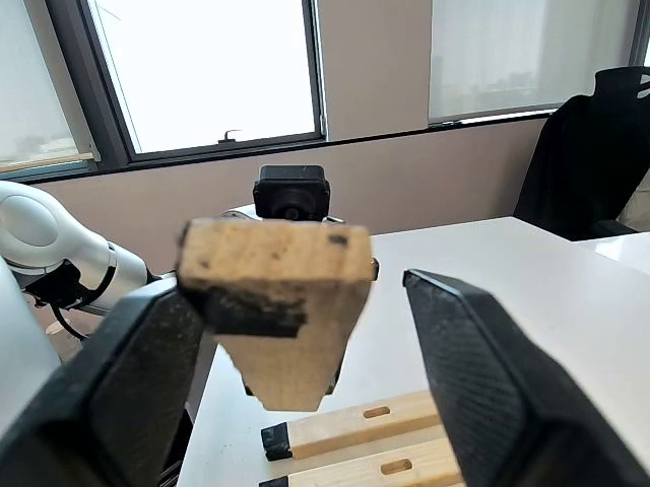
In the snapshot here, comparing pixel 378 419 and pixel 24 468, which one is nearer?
pixel 24 468

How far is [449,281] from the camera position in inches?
3.27

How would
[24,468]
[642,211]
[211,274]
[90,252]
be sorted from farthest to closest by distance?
[642,211]
[90,252]
[211,274]
[24,468]

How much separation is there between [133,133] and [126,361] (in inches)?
59.89

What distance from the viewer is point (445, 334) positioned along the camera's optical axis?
0.252 ft

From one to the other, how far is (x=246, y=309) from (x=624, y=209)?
1357mm

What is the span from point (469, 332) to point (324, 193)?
152 millimetres

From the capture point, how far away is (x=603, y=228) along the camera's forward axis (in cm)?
82.7

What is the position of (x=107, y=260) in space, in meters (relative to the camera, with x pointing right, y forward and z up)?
(-0.227, 0.330, 0.000)

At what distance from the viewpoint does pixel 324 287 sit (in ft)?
0.230

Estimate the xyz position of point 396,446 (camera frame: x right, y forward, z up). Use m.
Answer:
(0.081, 0.327, -0.197)

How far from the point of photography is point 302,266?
7.0 centimetres

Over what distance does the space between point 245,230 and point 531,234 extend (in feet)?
2.775

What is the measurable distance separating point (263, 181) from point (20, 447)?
0.172m

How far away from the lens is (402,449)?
0.302 m

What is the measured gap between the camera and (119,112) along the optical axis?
48.38 inches

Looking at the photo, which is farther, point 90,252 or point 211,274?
point 90,252

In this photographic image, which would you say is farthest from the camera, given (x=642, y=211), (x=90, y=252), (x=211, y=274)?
(x=642, y=211)

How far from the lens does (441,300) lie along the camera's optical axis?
0.261ft

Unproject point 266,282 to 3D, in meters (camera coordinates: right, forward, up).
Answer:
(-0.012, 0.069, -0.005)

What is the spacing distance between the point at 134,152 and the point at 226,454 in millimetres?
1339

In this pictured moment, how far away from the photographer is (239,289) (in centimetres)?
7.1

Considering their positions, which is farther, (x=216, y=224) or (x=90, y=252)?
(x=90, y=252)
